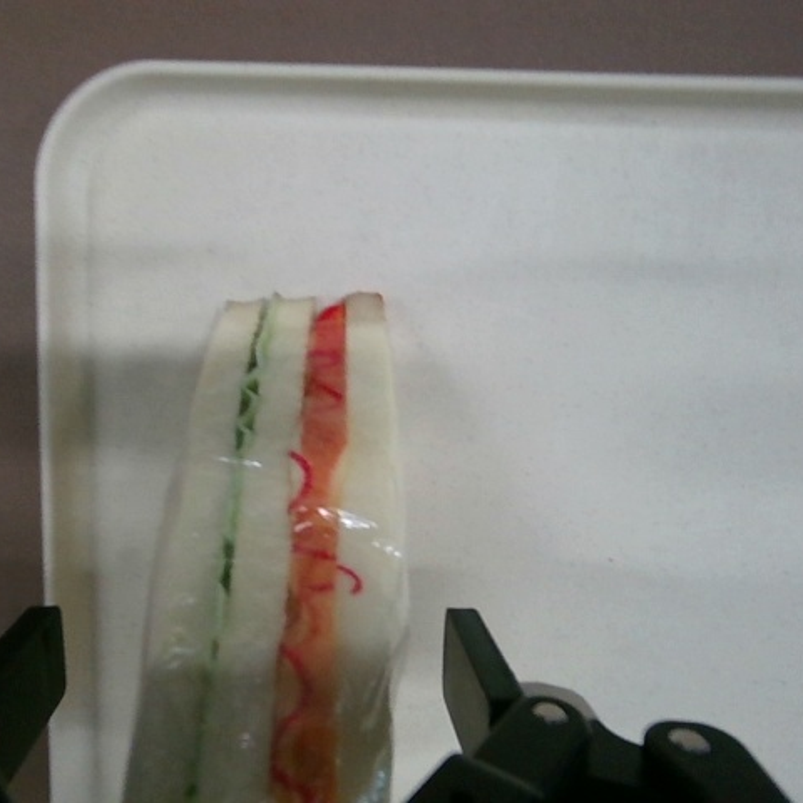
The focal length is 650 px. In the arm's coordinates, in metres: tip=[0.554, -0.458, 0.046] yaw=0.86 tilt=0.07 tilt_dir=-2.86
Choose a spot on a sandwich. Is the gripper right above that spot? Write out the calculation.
Sandwich: pixel (286, 552)
Where the gripper would land: (259, 618)
Offset right in the picture ≈ 0.010 m
Offset up in the picture ≈ 0.026 m
Picture right, in the arm's axes = (cos(yaw), sin(yaw)) = (cos(0.86), sin(0.86)) = (0.652, 0.758)
Picture up, in the arm's axes = (-sin(yaw), cos(yaw)) = (-0.758, 0.652)
Move = offset right · picture right + offset up · picture up = 0.010 · (0.652, 0.758) + 0.026 · (-0.758, 0.652) = (-0.013, 0.025) m
Target = tip + move = (0.554, -0.458) + (-0.013, 0.025) = (0.541, -0.433) m
Distance to move = √((-0.013)² + 0.025²) = 0.028 m
Lined up (within 0.02 m)? 0.028 ≥ 0.02, so no
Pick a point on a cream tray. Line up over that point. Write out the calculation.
Cream tray: pixel (604, 335)
Where the gripper would land: (259, 618)
Offset right in the picture ≈ 0.100 m
Offset up in the picture ≈ 0.070 m
Picture right, in the arm's axes = (cos(yaw), sin(yaw)) = (cos(0.86), sin(0.86)) = (0.652, 0.758)
Picture up, in the arm's axes = (-sin(yaw), cos(yaw)) = (-0.758, 0.652)
Move = offset right · picture right + offset up · picture up = 0.100 · (0.652, 0.758) + 0.070 · (-0.758, 0.652) = (0.012, 0.121) m
Target = tip + move = (0.554, -0.458) + (0.012, 0.121) = (0.566, -0.337) m
Distance to move = √(0.012² + 0.121²) = 0.122 m
Lined up before the move (within 0.02 m)? 0.122 ≥ 0.02, so no
